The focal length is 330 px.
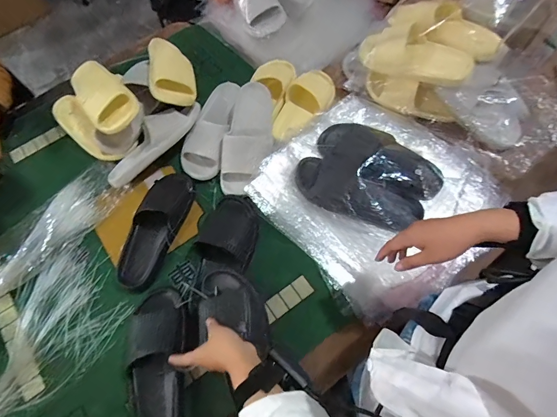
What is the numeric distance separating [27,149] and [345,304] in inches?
31.32

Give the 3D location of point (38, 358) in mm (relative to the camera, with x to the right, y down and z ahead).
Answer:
(-449, 281, 624)

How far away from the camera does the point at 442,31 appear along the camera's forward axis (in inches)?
27.28

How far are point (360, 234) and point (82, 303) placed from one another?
55.6cm

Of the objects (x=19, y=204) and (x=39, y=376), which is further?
(x=19, y=204)

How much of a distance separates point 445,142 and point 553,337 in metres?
0.605

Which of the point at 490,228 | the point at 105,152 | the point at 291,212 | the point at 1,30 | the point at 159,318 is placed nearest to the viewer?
the point at 490,228

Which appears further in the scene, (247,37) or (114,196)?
(247,37)

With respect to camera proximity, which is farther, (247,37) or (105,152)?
(247,37)

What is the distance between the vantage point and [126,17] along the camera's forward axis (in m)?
1.802

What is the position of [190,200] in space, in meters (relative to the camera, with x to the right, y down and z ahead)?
(-0.186, -0.017, 0.709)

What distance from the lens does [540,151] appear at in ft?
2.461

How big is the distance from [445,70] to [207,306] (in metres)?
0.656

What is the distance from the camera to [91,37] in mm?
1729

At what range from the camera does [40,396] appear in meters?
0.594

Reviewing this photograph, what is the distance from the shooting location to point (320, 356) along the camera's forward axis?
0.623 metres

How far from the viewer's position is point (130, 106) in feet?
2.294

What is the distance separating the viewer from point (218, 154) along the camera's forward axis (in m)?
0.717

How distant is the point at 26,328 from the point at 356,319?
2.087 feet

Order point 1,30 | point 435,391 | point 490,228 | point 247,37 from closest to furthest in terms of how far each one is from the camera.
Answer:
point 435,391 → point 490,228 → point 247,37 → point 1,30

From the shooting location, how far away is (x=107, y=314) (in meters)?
0.648

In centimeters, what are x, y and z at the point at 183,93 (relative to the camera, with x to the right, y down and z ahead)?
(-20.9, -25.5, 73.7)

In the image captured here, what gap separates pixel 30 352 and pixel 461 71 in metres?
1.002
